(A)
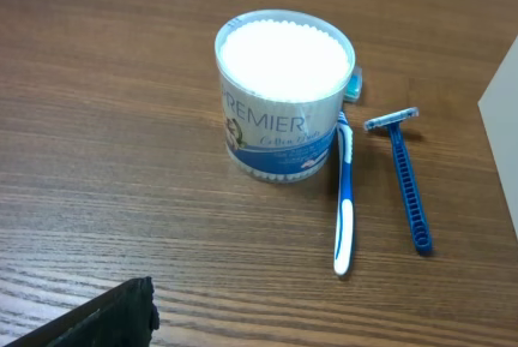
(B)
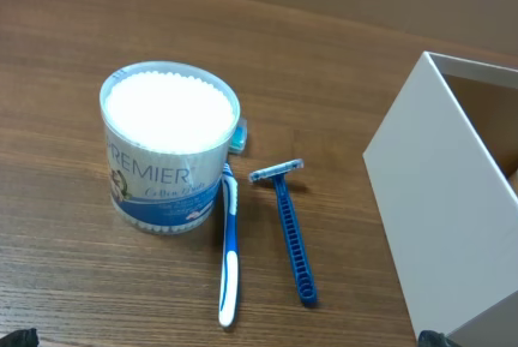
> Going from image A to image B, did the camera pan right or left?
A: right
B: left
A
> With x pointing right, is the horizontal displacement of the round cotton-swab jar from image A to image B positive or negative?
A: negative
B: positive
A
